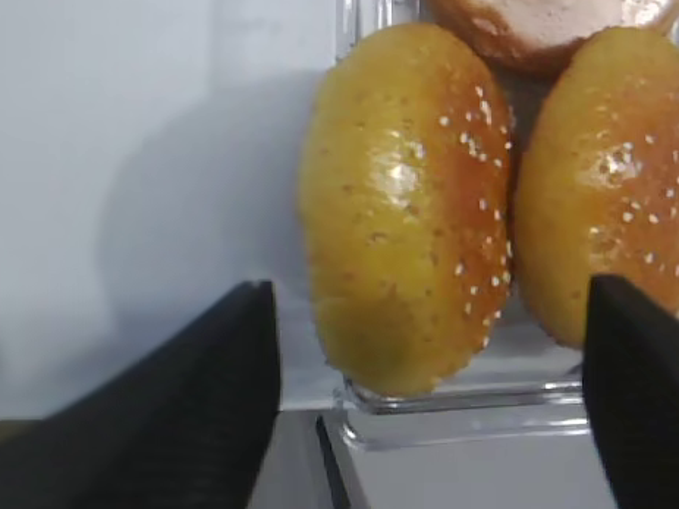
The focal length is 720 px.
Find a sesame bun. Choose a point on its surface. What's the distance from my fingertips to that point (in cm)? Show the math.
Where the fingertips would meet: pixel (432, 356), depth ≈ 12.1 cm
Sesame bun: pixel (405, 150), depth ≈ 14.6 cm
Forward = object depth - fingertip depth = 14.6 - 12.1 = 2.5 cm
Right of the fingertips ≈ -0.5 cm
Down from the fingertips ≈ -3.6 cm
Distance = √(forward² + right² + down²) = √(2.5² + (-0.5)² + (-3.6)²) = 4.4 cm
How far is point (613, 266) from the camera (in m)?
0.176
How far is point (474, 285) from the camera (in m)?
0.162
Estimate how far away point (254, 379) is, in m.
0.105
